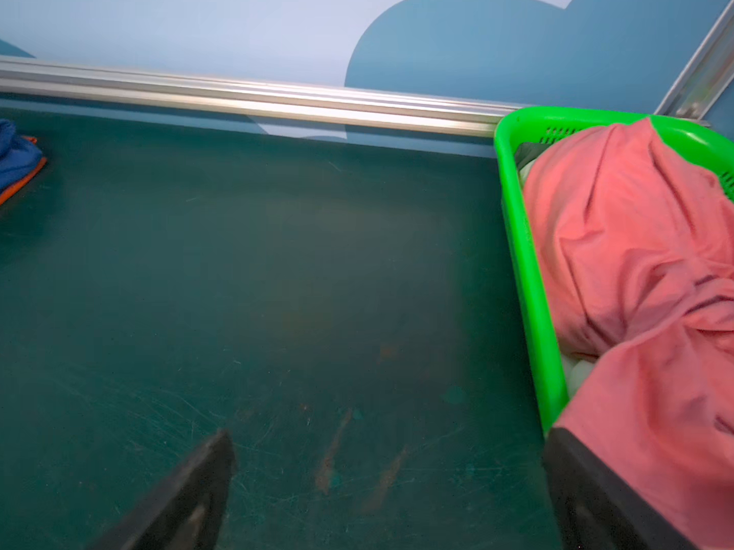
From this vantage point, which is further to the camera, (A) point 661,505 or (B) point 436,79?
(B) point 436,79

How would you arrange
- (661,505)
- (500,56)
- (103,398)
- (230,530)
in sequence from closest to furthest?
(661,505)
(230,530)
(103,398)
(500,56)

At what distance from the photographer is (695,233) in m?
0.306

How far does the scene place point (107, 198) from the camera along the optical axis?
0.431 meters

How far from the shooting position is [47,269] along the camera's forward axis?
37.2 centimetres

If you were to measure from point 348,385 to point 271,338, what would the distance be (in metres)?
0.086

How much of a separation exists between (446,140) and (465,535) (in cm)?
42.0

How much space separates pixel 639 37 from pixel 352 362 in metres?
0.439

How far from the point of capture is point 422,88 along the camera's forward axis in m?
0.426

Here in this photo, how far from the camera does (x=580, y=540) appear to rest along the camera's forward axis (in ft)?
0.267

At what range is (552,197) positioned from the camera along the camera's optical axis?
308 millimetres

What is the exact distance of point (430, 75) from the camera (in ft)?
1.354

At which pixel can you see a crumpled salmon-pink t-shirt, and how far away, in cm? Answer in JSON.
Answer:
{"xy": [659, 287], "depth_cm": 26.5}

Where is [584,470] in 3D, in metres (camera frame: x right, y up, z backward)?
(0.050, -0.042, -0.078)

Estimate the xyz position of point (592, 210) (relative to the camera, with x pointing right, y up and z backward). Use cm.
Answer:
(19.9, 5.3, -29.5)

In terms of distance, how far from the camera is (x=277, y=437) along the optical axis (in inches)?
11.33

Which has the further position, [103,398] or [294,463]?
[103,398]

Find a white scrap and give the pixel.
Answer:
(580, 376)

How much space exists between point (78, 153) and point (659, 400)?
2.212 ft
